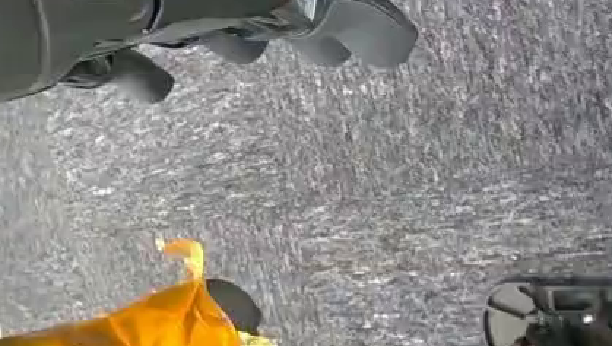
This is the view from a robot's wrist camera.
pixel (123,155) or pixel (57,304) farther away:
Pixel (57,304)
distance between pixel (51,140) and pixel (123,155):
0.17 m
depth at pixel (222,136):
0.76 m
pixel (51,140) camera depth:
0.96 m
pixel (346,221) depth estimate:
0.67 m
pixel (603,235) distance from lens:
0.53 m
